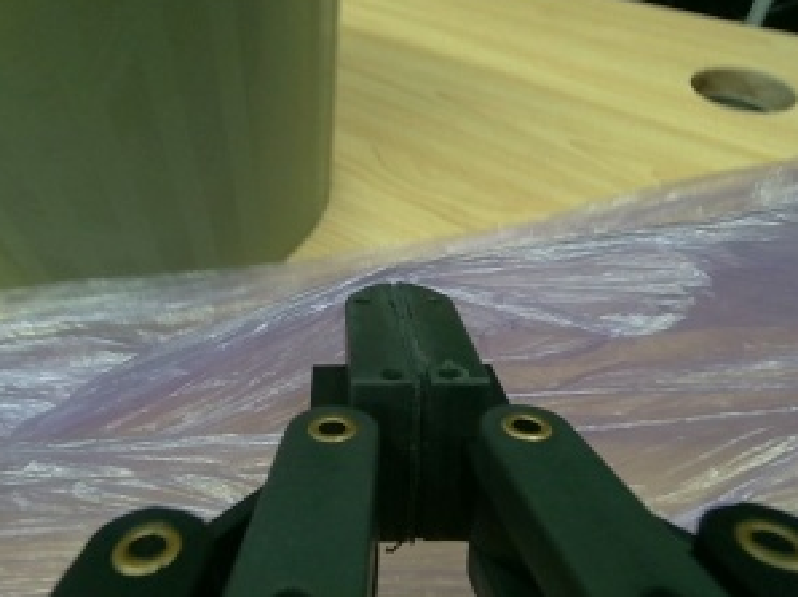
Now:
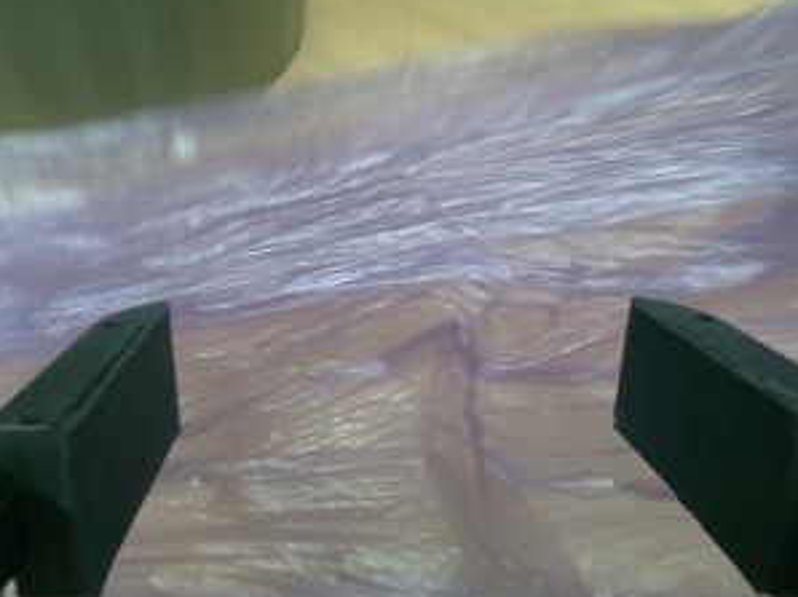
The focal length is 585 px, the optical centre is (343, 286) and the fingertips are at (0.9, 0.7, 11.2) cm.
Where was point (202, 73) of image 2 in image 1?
[248, 237]
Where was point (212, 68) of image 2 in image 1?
[258, 231]
